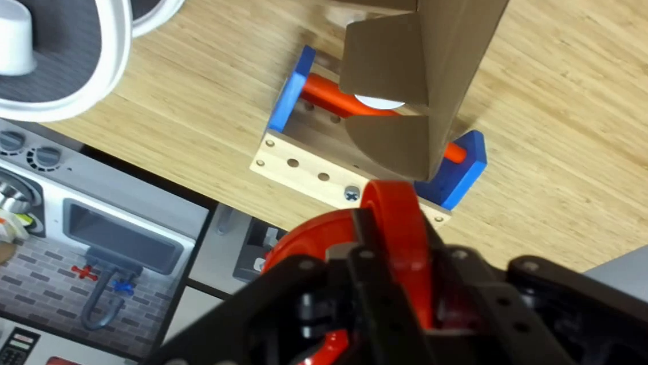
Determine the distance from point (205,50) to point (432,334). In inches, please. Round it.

Somewhere around 21 in.

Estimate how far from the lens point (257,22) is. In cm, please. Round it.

Its depth is about 50 cm.

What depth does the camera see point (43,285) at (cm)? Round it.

103 cm from the camera.

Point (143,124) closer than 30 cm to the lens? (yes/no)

No.

